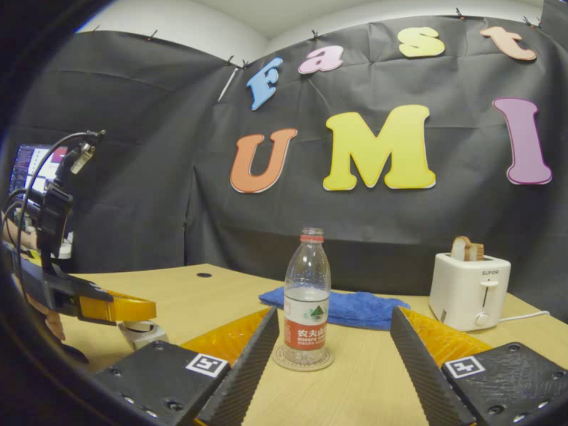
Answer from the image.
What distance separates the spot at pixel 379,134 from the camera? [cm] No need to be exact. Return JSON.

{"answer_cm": 65}

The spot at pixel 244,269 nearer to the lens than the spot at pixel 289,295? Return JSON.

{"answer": false}

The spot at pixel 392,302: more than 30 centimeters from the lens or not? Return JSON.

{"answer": true}

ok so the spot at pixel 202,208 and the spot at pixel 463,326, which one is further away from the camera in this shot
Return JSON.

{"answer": "spot at pixel 202,208"}

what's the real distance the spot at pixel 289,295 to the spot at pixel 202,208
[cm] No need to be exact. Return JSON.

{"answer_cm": 103}

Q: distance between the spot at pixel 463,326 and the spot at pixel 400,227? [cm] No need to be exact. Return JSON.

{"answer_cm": 36}

